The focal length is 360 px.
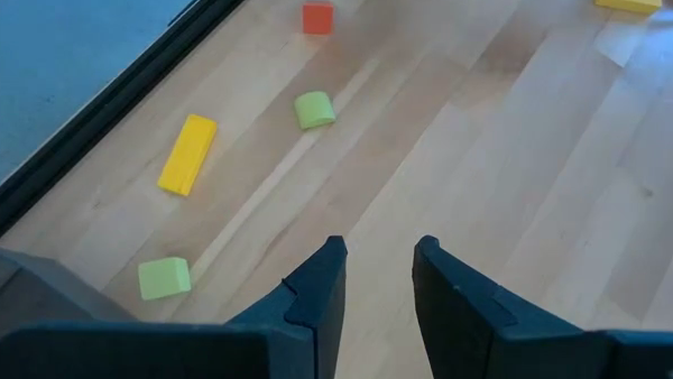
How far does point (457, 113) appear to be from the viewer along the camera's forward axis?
38.7cm

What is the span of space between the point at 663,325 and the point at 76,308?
1.779 feet

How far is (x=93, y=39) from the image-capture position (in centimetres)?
118.4

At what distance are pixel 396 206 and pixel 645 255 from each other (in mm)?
264

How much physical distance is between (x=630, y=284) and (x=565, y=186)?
0.11 meters

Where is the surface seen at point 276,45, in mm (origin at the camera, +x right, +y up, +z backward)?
(-64, 154, -391)

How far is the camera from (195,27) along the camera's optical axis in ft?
1.22

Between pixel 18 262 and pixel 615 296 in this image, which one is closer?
pixel 18 262

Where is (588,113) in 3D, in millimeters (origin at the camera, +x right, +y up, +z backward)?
(284, 85, -400)

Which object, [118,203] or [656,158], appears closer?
[118,203]

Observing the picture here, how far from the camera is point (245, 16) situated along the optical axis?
0.40 m

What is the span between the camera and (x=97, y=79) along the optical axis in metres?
1.14

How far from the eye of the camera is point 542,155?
382 millimetres

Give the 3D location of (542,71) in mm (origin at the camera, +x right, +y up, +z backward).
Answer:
(237, 136, -410)

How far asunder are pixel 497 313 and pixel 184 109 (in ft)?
1.20

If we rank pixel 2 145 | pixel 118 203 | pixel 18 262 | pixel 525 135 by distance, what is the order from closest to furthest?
pixel 18 262 → pixel 118 203 → pixel 525 135 → pixel 2 145

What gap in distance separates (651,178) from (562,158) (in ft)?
0.34

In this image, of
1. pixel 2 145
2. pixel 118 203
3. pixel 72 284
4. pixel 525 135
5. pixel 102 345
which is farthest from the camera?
pixel 2 145

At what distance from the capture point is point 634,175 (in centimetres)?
38.5

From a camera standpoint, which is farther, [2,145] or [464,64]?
[2,145]

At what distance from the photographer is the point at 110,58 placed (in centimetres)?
116.7

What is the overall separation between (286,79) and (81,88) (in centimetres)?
106.6

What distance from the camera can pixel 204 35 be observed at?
38.2 centimetres
